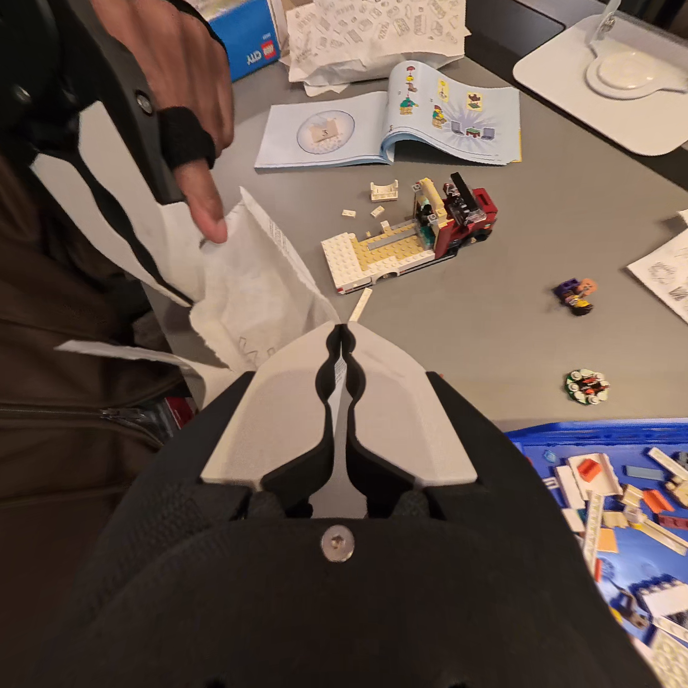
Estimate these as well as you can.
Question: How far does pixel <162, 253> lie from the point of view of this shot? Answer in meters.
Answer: About 0.147 m.

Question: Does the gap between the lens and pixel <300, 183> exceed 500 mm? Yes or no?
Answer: no

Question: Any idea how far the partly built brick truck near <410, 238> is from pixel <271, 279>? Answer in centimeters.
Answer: It's about 20.5 cm.

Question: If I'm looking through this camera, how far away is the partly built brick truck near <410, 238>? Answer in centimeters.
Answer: The camera is 32.2 cm from the partly built brick truck near <410, 238>.

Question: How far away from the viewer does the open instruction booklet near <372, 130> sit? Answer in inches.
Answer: The depth is 15.6 in.

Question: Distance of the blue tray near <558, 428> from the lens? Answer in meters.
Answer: I'd say 0.172 m.

